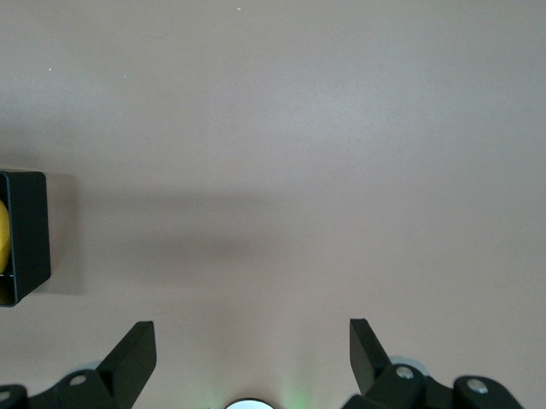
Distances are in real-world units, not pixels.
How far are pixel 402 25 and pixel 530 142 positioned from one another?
322 mm

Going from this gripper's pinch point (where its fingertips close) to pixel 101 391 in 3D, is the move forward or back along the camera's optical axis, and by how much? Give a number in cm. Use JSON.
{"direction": "back", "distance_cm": 6.6}

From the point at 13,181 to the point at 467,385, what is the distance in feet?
2.205

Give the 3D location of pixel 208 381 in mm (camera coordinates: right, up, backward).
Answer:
(-145, -381, -712)

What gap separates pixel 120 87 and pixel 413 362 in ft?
2.637

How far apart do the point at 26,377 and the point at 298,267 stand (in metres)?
0.649

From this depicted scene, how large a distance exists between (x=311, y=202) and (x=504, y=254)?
39.6 centimetres

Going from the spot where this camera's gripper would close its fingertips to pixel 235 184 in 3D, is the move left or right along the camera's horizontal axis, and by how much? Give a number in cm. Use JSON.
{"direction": "left", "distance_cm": 6.6}

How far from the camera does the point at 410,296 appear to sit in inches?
26.22

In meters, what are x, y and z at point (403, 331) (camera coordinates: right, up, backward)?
(0.267, -0.262, -0.680)

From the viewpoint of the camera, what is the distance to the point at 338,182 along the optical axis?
24.79 inches

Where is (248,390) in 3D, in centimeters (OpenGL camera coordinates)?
(-5.8, -40.3, -71.4)

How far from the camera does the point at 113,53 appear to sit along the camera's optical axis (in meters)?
0.599

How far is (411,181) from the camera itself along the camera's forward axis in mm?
626

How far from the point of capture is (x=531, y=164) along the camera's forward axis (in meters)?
0.614

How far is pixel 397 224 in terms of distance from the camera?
2.102 ft

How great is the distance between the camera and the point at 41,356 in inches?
28.04

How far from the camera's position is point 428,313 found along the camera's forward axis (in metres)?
0.672

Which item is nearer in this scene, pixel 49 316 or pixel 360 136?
pixel 360 136

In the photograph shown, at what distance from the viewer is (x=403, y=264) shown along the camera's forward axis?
655 mm

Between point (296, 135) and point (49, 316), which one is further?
point (49, 316)

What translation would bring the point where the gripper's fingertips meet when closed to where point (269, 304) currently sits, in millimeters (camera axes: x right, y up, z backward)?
(-2, -143, -513)

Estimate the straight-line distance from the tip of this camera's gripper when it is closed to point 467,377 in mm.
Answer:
95

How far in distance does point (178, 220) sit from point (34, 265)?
0.275 metres
